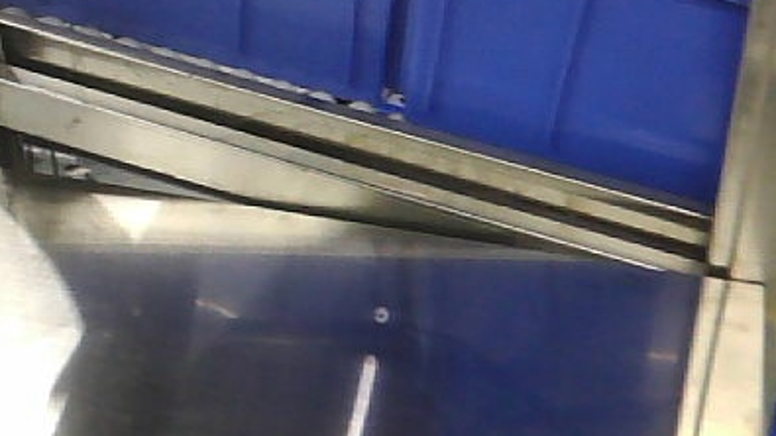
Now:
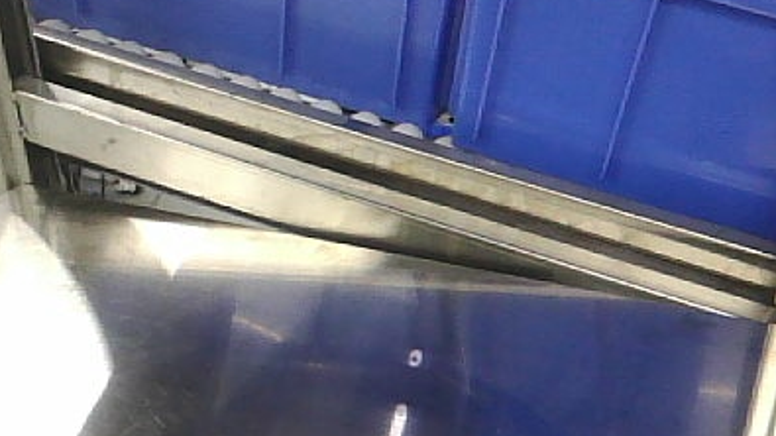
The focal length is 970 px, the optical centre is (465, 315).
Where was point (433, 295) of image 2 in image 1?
[391, 260]
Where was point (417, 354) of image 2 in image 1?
[383, 311]
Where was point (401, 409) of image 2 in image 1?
[370, 359]
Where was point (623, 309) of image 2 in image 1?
[569, 269]
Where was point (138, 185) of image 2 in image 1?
[97, 164]
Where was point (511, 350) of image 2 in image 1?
[464, 305]
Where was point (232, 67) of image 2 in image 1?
[188, 50]
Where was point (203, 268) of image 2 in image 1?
[168, 238]
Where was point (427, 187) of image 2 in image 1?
[381, 159]
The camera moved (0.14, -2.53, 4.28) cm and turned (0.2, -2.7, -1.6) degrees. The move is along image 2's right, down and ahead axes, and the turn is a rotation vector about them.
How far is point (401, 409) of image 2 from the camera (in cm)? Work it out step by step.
Same point in image 1: (370, 359)
Lens distortion: small
Corrected for the turn = (370, 359) rotated by (-0.2, 2.7, 1.6) degrees = (415, 360)
Parallax in y = 360 - 409 = -49 px
Pixels from centre = 360 - 315 = 45 px
Depth = (focal length * move down - pixels from centre * move ahead) / parallax = (970 * (-2.53) - 45 * 4.28) / (-49) = (-2454.1 - 192.6) / (-49) = -2646.7 / (-49) = 54.0 cm
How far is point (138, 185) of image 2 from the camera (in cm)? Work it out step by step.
Same point in image 1: (97, 164)
Lens distortion: small
Corrected for the turn = (97, 164) rotated by (-0.2, 2.7, 1.6) degrees = (153, 161)
Parallax in y = 161 - 185 = -24 px
Pixels from centre = 161 - 315 = -154 px
Depth = (focal length * move down - pixels from centre * move ahead) / parallax = (970 * (-2.53) - (-154) * 4.28) / (-24) = (-2454.1 - (-659.12)) / (-24) = -1794.98 / (-24) = 74.8 cm
